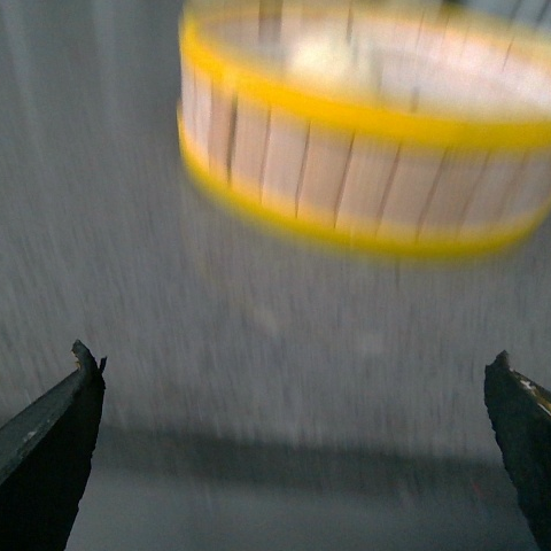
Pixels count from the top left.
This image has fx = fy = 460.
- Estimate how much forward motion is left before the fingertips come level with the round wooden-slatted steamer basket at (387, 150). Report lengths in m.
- Approx. 0.095 m.
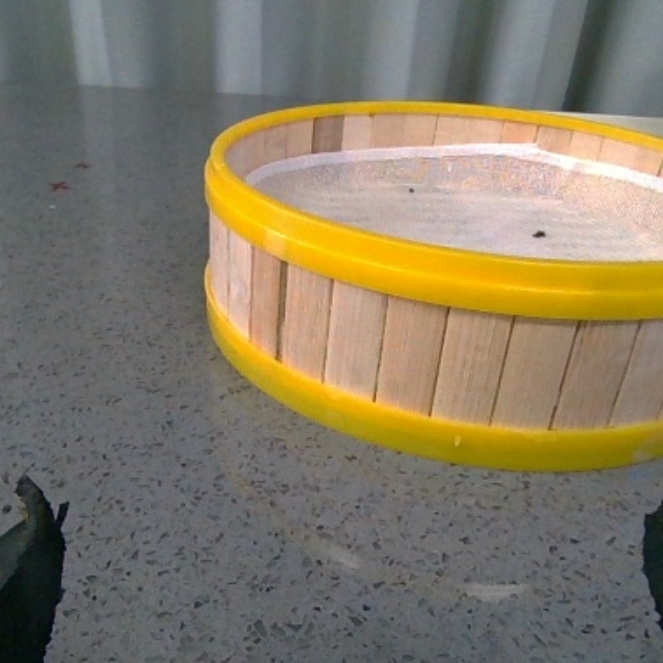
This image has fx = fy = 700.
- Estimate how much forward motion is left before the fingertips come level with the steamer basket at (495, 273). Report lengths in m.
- Approx. 0.099 m.
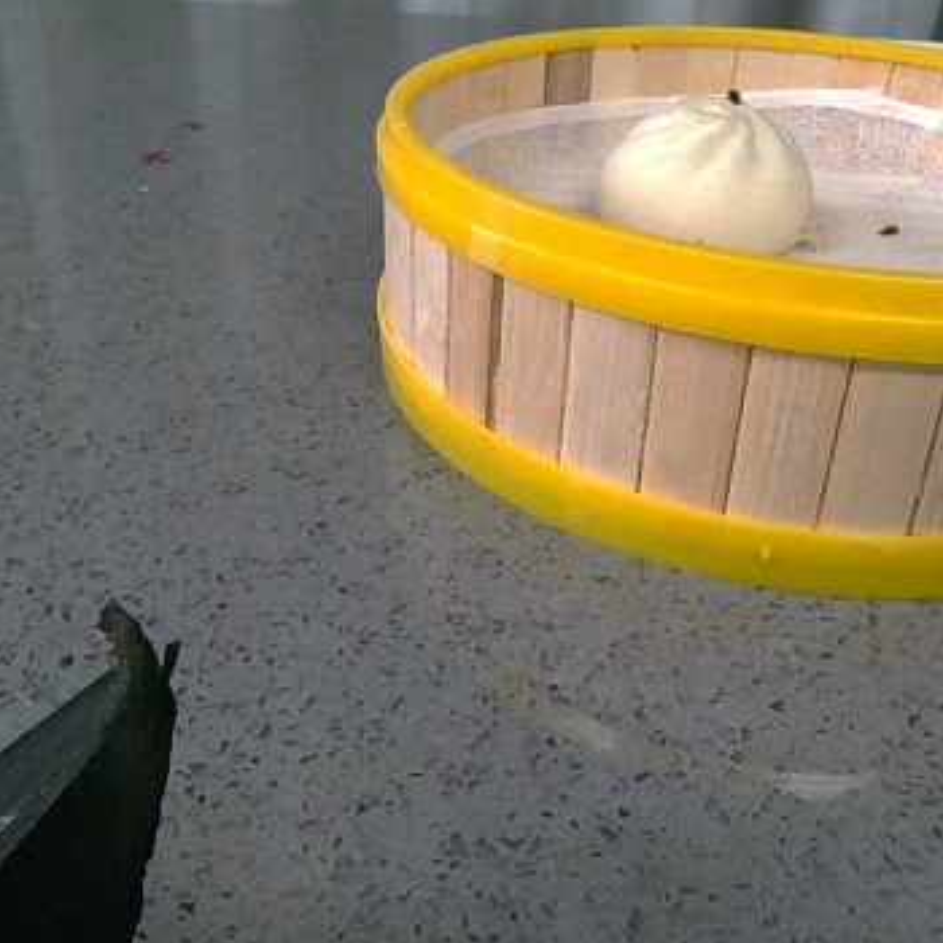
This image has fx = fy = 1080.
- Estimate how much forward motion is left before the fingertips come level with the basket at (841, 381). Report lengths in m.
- Approx. 0.096 m.
